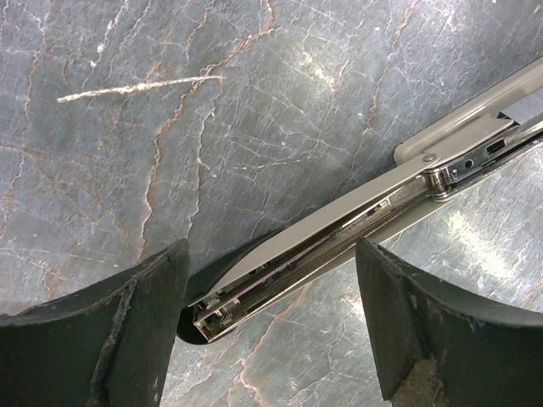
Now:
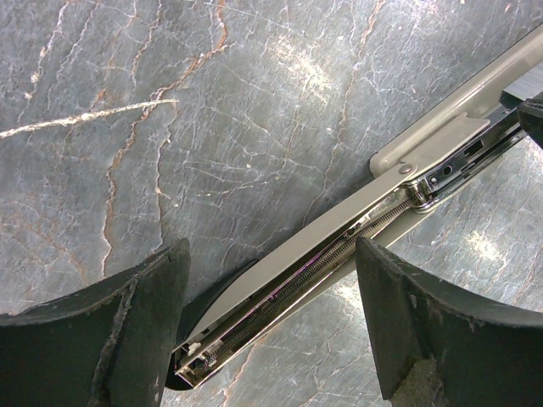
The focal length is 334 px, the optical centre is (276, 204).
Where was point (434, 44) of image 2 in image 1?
[465, 40]
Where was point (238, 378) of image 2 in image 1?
[257, 350]
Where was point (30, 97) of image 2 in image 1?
[94, 65]
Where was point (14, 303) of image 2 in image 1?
[61, 256]
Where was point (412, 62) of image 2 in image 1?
[443, 56]
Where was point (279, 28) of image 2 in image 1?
[321, 16]
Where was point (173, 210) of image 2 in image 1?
[211, 180]
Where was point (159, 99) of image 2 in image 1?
[208, 75]
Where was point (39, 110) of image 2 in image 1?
[101, 78]
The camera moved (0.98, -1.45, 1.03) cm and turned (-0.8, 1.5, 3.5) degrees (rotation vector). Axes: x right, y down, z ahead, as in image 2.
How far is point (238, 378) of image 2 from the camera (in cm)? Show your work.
In image 1: (257, 350)
Lens distortion: small
Corrected for the turn = (257, 350) rotated by (0.8, -1.5, -3.5) degrees = (257, 346)
Disparity in y = 346 - 378 = -32 px
Pixels from centre = 346 - 204 = 142 px
Depth = (focal length * move down - pixels from centre * move ahead) / disparity = (334 * (-1.45) - 142 * 1.03) / (-32) = (-484.3 - 146.26) / (-32) = -630.56 / (-32) = 19.7 cm
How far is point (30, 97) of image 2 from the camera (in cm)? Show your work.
In image 1: (94, 65)
Lens distortion: small
Corrected for the turn = (94, 65) rotated by (0.8, -1.5, -3.5) degrees = (73, 69)
Disparity in x = 73 - 30 = 43 px
Pixels from centre = 73 - 276 = -203 px
Depth = (focal length * move right - pixels from centre * move ahead) / disparity = (334 * 0.98 - (-203) * 1.03) / 43 = (327.32 - (-209.09)) / 43 = 536.41 / 43 = 12.5 cm
